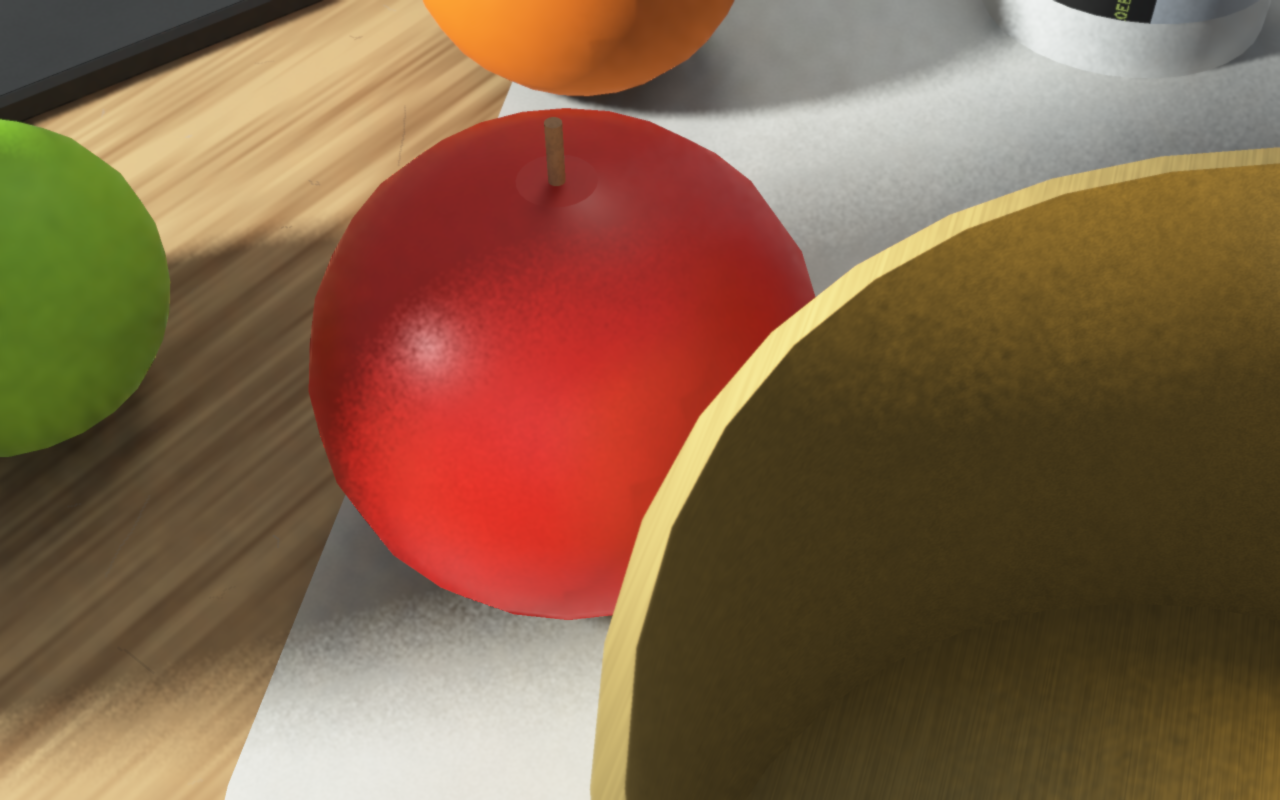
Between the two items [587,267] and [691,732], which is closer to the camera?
[691,732]

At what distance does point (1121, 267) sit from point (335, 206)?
187 mm

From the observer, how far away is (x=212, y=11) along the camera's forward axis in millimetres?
364

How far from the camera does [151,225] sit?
273mm

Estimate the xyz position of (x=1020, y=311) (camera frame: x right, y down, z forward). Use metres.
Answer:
(0.049, -0.011, 0.194)

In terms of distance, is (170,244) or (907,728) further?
(170,244)

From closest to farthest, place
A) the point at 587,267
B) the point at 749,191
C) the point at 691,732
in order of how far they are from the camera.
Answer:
the point at 691,732 → the point at 587,267 → the point at 749,191

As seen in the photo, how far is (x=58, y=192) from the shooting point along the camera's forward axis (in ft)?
0.829

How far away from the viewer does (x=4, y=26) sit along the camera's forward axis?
0.361 meters

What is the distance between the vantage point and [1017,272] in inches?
7.41

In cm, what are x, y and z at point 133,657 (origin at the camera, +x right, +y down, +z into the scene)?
(-8.4, 4.3, 25.1)

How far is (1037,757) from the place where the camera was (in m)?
0.232

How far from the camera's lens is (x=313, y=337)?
228 mm

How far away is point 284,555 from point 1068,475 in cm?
13.3

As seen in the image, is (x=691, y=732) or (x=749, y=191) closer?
(x=691, y=732)

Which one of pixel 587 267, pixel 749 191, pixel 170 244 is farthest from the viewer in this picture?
pixel 170 244

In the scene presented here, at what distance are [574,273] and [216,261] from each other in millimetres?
137

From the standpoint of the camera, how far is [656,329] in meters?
0.205

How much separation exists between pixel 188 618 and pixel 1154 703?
0.159 meters

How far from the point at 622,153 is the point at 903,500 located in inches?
2.54

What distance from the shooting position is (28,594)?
0.853 ft

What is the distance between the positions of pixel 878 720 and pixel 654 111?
165 millimetres

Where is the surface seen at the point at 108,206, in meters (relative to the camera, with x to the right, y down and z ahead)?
(-0.091, -0.033, 0.259)
